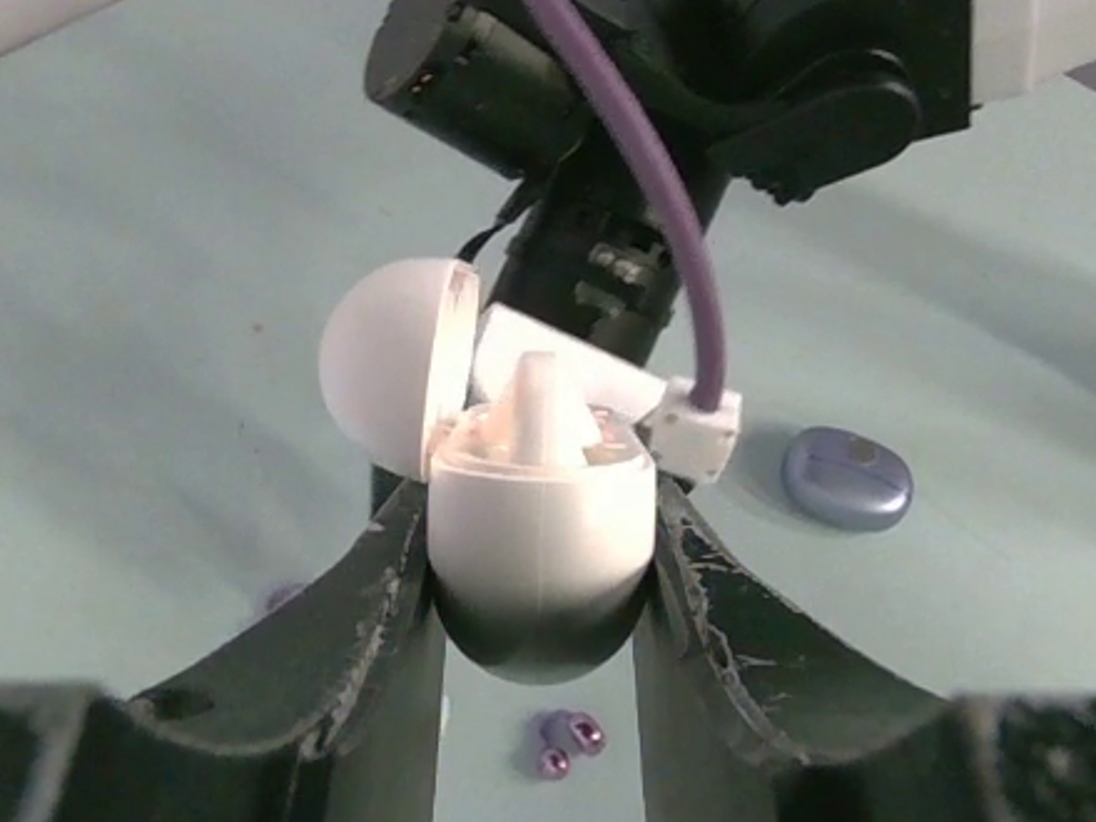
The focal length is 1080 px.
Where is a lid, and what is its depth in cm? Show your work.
Position in the image: (394, 344)
Opposite edges: (319, 356), (469, 373)
Apparent size = √((469 − 319)² + (373 − 356)²) = 151 px
True size ≈ 1.7 cm
Depth = focal length × true size / apparent size = 1080 × 1.7 / 151 = 12.2 cm
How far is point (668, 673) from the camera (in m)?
0.093
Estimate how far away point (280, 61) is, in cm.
65.6
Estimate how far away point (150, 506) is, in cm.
46.5
